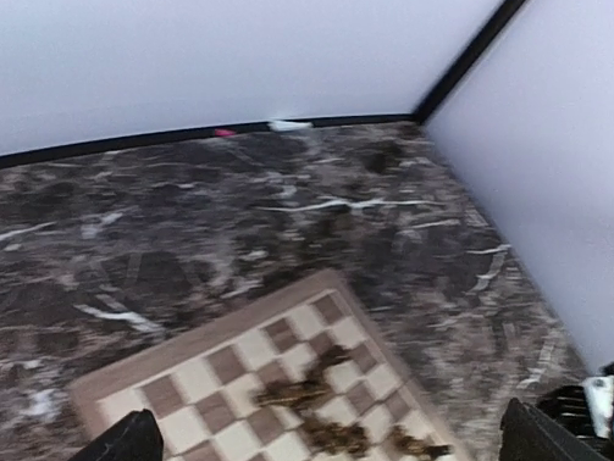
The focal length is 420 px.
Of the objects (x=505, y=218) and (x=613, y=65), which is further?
(x=505, y=218)

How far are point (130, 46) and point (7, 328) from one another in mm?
287

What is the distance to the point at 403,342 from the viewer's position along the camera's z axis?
463 mm

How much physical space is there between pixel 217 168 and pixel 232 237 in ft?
0.308

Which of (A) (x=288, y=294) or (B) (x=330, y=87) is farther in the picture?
(B) (x=330, y=87)

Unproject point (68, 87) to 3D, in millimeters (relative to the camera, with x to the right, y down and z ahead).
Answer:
(-244, -143, 363)

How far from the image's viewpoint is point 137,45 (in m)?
0.370

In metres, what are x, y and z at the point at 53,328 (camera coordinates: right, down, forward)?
(-0.212, 0.083, 0.301)

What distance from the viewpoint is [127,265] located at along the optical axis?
0.367 m

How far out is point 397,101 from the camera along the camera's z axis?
75.5 cm

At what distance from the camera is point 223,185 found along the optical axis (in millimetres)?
474

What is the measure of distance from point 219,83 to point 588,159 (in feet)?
1.988

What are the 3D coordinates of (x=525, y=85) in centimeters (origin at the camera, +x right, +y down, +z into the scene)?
(39.8, -26.2, 66.1)

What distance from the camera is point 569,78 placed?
59.4cm

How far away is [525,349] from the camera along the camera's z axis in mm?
559

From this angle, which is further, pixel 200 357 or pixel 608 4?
pixel 608 4

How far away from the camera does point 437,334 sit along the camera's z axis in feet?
1.622

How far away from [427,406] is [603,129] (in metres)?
0.541

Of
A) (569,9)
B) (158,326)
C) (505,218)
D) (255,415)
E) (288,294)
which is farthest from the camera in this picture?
(505,218)

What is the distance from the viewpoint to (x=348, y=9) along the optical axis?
1.568ft

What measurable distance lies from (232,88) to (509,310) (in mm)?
516

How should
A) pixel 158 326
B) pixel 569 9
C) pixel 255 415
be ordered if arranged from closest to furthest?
pixel 255 415, pixel 158 326, pixel 569 9

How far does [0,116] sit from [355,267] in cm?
43.1
